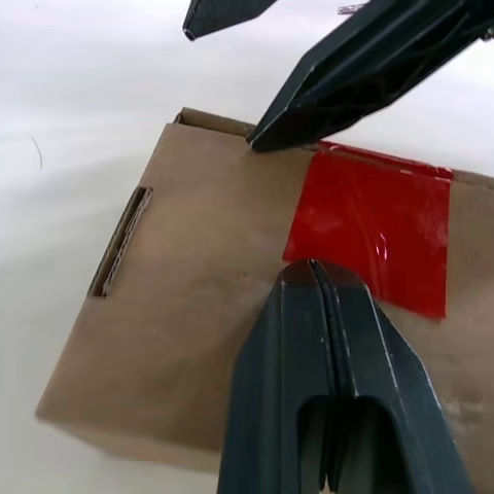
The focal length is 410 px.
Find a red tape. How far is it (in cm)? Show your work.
Position in the image: (379, 221)
Edges: (298, 204), (446, 245)
Size in the image = √((446 − 298)² + (245 − 204)²) = 154 px
True size ≈ 4.2 cm
Depth = focal length × true size ÷ size in the image = 410 × 4.2 ÷ 154 = 11.2 cm
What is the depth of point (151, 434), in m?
0.077
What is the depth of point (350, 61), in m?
0.100
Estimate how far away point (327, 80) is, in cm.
10.4
